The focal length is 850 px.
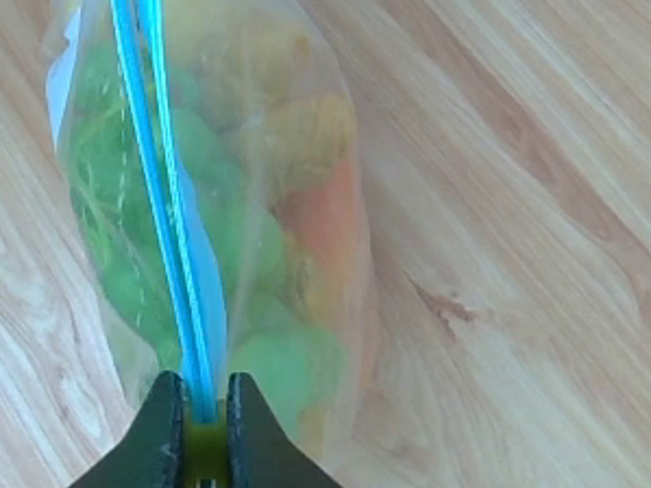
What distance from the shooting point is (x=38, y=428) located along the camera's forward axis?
29.9cm

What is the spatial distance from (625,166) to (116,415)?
20.6 centimetres

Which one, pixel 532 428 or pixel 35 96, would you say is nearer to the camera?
pixel 532 428

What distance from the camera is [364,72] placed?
1.079ft

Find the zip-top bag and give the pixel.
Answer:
(271, 175)

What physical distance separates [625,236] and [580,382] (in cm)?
5.5

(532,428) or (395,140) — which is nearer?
(532,428)

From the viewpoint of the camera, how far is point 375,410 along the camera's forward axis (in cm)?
30.1

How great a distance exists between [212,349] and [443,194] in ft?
0.628

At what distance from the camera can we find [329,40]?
332 millimetres

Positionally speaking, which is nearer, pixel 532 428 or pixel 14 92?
pixel 532 428

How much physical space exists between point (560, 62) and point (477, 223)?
70 millimetres

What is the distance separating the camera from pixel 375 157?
32.1cm

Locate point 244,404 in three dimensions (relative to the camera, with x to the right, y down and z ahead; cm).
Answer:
(-1.2, 2.4, 12.3)

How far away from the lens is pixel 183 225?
14.5cm

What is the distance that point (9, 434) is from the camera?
299 mm

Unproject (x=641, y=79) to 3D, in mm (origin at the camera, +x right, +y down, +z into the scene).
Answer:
(115, -60, 328)

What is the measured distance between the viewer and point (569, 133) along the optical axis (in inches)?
12.74
